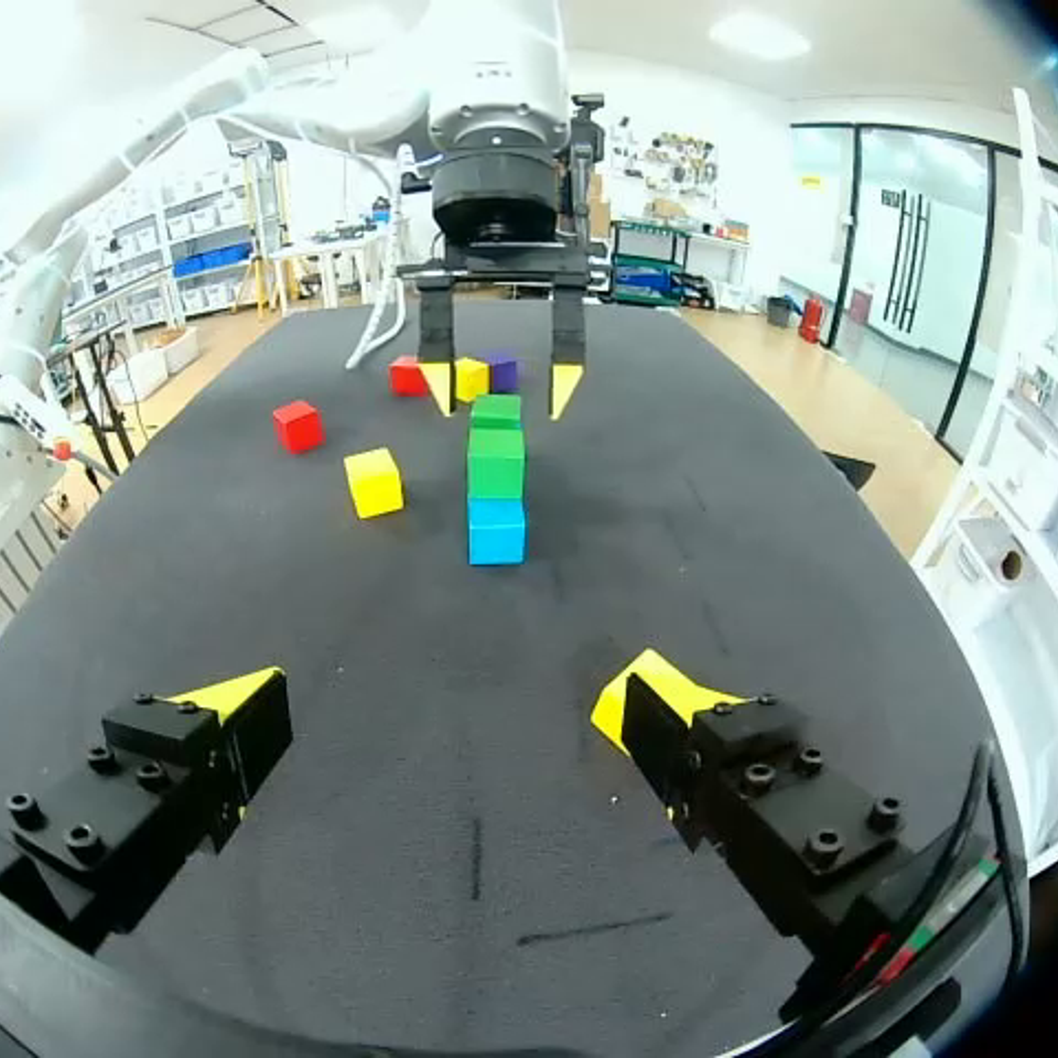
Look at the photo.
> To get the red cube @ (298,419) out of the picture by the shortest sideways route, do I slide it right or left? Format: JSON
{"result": "left"}
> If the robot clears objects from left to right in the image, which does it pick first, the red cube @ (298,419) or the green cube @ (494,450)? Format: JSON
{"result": "the red cube"}
